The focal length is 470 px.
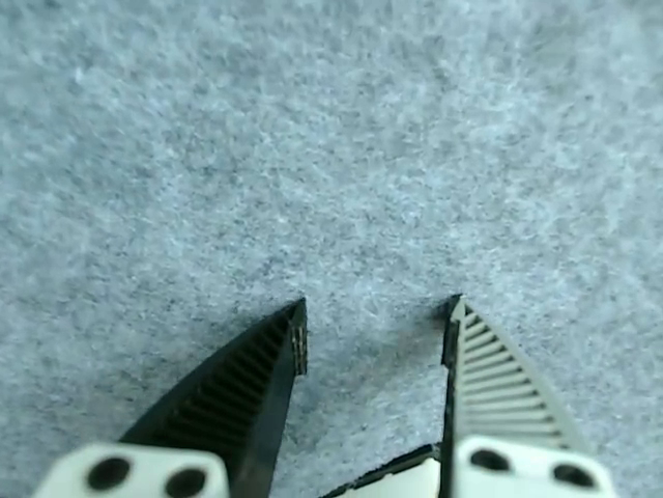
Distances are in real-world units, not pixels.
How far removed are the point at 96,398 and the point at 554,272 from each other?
0.158m

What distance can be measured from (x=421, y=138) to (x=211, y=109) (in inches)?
2.01

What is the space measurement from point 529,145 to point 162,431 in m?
0.105

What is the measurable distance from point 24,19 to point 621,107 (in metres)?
0.138

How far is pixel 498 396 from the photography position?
0.300ft

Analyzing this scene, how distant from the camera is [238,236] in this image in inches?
5.12

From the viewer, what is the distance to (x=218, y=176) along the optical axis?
0.120 meters

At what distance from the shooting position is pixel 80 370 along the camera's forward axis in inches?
6.18

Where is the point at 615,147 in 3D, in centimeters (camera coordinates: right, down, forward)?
(7.2, -2.6, 12.0)

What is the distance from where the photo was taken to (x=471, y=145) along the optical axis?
118 millimetres

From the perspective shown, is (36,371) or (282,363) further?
(36,371)

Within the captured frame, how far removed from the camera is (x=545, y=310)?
0.151 metres

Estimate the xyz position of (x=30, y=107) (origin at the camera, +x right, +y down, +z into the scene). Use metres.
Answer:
(-0.071, -0.033, 0.110)

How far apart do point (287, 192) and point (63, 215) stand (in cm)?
6.0

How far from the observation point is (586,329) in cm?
15.6

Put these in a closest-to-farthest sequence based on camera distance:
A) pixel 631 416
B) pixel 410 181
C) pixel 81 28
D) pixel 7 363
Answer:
1. pixel 81 28
2. pixel 410 181
3. pixel 7 363
4. pixel 631 416

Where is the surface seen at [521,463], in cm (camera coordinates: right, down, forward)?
(3.0, 3.3, 7.3)

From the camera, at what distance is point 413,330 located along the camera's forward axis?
0.153 meters

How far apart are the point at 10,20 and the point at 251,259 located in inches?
3.06

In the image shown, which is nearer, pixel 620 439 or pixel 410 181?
pixel 410 181

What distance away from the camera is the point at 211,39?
0.335 ft

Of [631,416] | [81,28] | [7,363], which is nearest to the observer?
[81,28]

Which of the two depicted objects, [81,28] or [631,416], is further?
[631,416]
